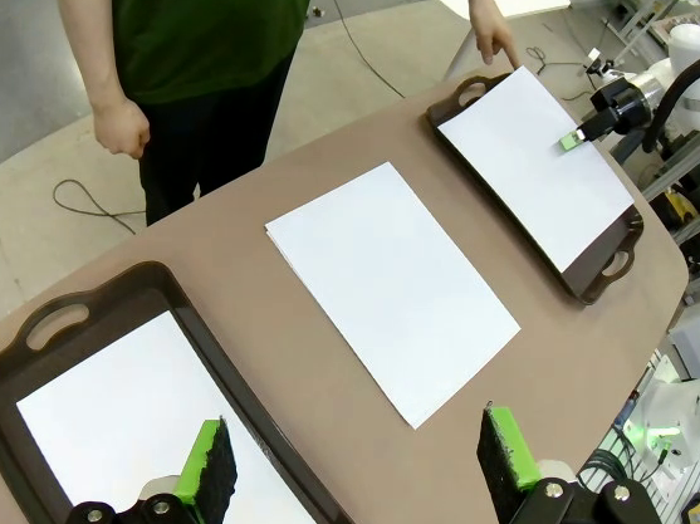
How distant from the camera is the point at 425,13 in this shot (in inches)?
91.73

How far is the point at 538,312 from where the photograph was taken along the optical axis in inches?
24.05

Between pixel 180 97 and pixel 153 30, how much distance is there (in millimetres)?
139

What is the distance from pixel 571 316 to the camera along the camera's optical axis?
625 millimetres

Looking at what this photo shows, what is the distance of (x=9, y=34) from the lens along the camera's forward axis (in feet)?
5.30

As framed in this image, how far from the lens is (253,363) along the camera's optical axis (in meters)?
0.48

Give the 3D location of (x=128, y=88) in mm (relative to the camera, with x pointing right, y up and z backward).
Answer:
(-326, 262, -588)

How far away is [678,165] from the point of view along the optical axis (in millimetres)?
1666

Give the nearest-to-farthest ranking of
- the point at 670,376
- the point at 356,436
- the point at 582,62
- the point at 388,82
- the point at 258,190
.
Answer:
the point at 356,436 < the point at 258,190 < the point at 670,376 < the point at 388,82 < the point at 582,62

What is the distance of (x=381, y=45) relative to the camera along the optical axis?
6.874ft

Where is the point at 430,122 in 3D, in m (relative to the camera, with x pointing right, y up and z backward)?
(0.122, 0.211, -0.659)

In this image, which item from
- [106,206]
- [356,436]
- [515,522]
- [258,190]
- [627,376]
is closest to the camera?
[515,522]

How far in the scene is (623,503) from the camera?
8.4 centimetres

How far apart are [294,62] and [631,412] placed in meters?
1.85

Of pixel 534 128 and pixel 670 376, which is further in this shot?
pixel 670 376

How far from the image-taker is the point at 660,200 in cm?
207.1

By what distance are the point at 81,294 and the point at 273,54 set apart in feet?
1.52

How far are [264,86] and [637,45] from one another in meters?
3.72

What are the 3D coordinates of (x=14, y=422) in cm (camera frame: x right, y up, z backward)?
(-36.5, -17.2, -37.6)

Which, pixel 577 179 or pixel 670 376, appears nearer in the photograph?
pixel 577 179

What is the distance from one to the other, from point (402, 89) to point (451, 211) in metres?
1.54

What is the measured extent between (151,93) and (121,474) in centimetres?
52.3

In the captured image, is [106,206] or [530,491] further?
[106,206]
